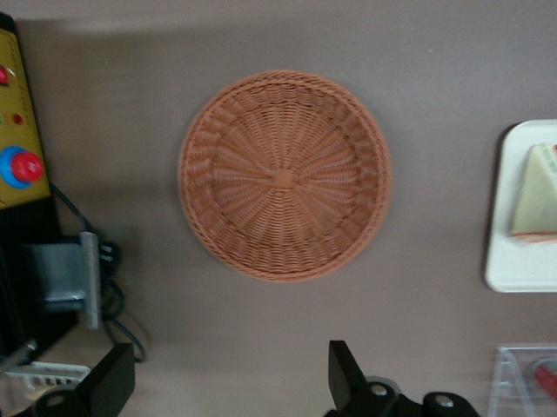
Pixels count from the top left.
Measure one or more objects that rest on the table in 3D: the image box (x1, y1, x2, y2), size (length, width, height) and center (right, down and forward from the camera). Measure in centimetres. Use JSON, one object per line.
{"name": "brown wicker basket", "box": [178, 70, 391, 281], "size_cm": [28.2, 28.1, 5.7], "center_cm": [0.7, -4.1, 49.0]}

